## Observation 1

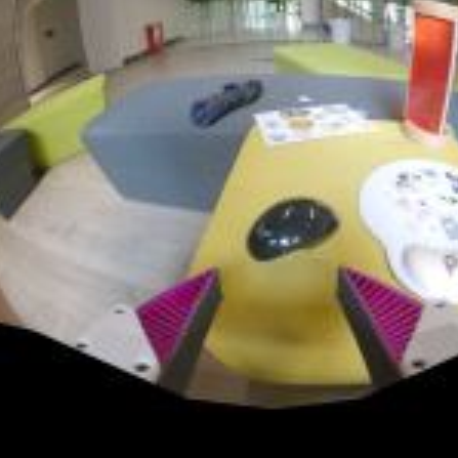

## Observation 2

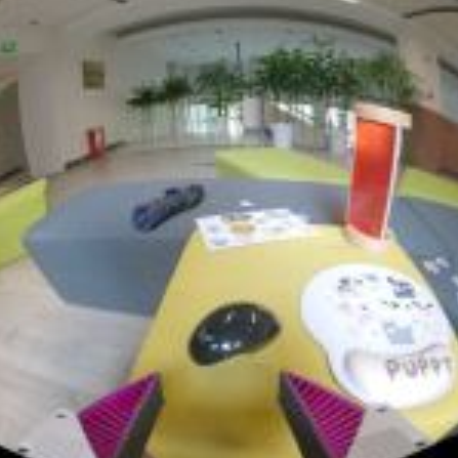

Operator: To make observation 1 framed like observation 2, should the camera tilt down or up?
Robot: up
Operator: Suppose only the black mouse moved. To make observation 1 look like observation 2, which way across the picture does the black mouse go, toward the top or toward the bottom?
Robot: toward the bottom
